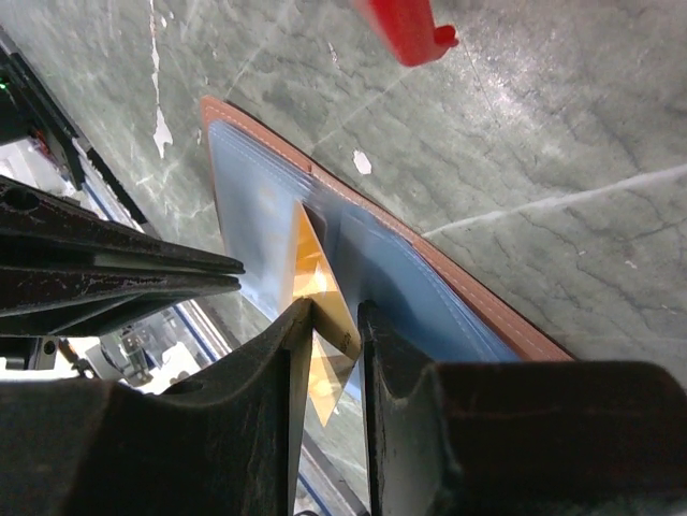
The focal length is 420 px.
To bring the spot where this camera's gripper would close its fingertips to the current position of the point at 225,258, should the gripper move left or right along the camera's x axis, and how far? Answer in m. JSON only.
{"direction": "left", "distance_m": 0.051}

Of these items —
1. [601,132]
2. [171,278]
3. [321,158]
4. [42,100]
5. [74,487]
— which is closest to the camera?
[74,487]

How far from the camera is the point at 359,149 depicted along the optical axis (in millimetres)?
124

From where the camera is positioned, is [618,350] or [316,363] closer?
[618,350]

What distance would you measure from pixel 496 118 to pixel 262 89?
3.39 inches

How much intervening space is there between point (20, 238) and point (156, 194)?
0.489ft

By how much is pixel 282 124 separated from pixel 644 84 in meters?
0.11

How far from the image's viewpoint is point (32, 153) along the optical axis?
67.0cm

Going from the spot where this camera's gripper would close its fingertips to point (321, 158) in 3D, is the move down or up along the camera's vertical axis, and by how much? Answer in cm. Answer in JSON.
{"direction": "up", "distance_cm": 4.8}

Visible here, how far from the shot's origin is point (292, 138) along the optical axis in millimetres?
145

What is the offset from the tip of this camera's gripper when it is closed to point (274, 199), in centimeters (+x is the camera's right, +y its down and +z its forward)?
(-2.8, -3.9, 1.9)

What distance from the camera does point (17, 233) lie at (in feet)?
0.46

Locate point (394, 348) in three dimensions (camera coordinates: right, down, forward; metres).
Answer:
(0.010, 0.021, 0.095)

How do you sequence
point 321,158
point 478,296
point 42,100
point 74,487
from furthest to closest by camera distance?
point 42,100, point 321,158, point 478,296, point 74,487

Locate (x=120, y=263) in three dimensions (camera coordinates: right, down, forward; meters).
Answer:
(-0.087, 0.003, 0.159)

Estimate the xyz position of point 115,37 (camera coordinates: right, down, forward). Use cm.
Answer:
(-11.9, -11.0, 21.0)

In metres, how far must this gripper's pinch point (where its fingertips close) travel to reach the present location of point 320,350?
0.02

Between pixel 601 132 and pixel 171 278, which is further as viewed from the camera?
pixel 171 278

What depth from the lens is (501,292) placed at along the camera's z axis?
0.365ft

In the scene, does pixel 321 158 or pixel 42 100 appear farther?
pixel 42 100

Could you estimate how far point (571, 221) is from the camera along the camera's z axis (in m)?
0.09

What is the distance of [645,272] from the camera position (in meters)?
0.08

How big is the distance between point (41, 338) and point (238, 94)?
0.14m

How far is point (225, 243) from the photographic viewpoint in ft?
0.77

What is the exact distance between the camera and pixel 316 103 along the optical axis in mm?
128

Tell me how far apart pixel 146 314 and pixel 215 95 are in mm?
101
